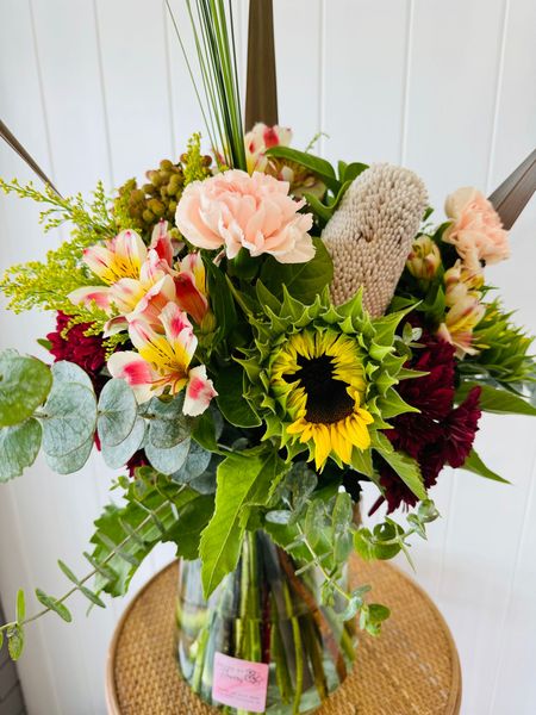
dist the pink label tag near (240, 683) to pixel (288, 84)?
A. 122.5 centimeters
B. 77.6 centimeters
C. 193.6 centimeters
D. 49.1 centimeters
D.
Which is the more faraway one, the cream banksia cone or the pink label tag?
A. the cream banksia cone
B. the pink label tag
B.
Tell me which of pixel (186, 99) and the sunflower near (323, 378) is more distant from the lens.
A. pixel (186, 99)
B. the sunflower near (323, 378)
A.
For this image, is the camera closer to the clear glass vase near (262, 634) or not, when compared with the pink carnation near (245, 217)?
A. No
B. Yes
A.
